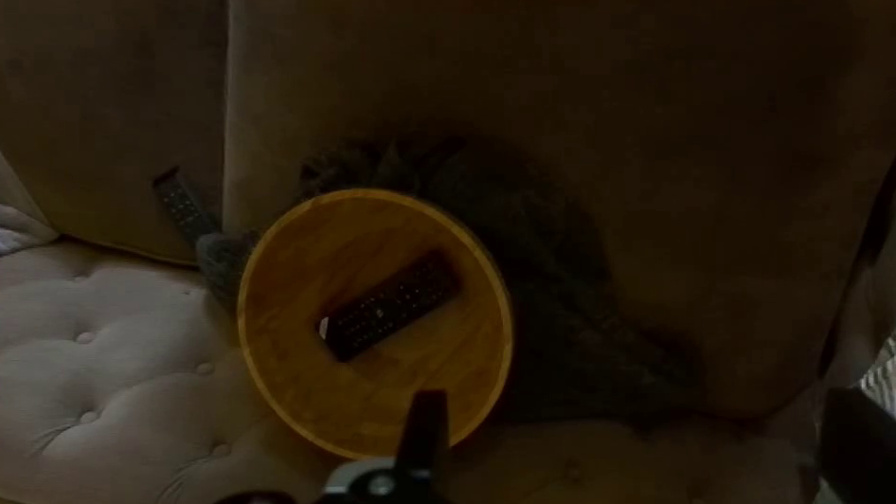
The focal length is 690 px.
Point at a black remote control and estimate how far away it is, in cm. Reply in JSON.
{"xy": [388, 308], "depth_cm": 77.8}
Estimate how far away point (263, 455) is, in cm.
76.6
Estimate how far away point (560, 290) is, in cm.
76.2
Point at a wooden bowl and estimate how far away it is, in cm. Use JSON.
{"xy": [396, 387], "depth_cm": 80.1}
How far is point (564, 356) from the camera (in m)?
0.78
